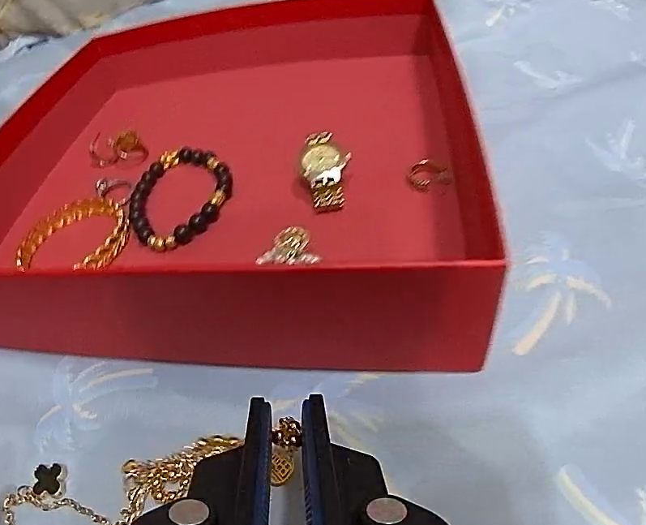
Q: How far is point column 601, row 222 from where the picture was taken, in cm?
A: 19.2 cm.
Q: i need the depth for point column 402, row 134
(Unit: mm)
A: 250 mm.
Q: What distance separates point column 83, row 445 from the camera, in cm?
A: 14.9 cm.
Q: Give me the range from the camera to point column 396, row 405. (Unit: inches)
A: 5.9 in.
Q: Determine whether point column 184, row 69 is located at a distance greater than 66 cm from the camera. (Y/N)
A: N.
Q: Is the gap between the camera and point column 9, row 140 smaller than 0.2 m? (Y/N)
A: N.
